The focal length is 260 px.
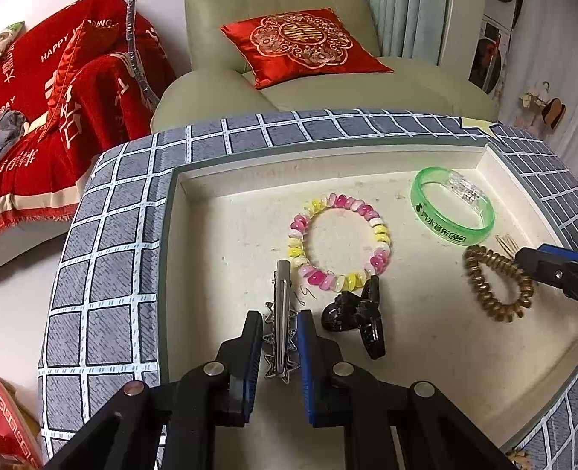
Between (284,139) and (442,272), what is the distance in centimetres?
18.6

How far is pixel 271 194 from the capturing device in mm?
188

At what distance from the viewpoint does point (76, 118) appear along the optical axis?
445mm

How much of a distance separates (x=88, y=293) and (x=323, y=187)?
0.605ft

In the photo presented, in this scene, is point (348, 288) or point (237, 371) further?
point (348, 288)

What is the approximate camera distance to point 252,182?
187 mm

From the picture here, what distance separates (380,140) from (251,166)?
0.101 metres

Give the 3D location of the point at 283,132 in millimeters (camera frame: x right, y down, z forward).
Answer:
(-5, -105, 255)

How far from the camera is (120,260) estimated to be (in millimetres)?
155

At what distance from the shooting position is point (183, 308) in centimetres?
12.5

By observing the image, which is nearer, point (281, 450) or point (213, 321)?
point (281, 450)

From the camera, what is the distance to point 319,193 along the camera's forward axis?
0.620ft

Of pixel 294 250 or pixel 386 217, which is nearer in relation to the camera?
pixel 294 250

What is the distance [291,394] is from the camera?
10.8 cm

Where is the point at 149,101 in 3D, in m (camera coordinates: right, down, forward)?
(-0.353, -0.350, 0.548)

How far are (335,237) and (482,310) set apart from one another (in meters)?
0.110

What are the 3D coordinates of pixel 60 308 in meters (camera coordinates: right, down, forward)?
(-0.160, 0.048, 0.127)

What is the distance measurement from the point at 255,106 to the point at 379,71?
450 mm

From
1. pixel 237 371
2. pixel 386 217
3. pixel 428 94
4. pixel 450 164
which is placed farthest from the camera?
pixel 428 94

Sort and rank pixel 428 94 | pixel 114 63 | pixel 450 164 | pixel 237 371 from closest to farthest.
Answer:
1. pixel 237 371
2. pixel 450 164
3. pixel 114 63
4. pixel 428 94

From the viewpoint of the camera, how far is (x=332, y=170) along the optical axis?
7.62 inches

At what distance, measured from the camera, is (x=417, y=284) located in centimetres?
14.2

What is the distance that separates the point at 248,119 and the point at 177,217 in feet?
0.551
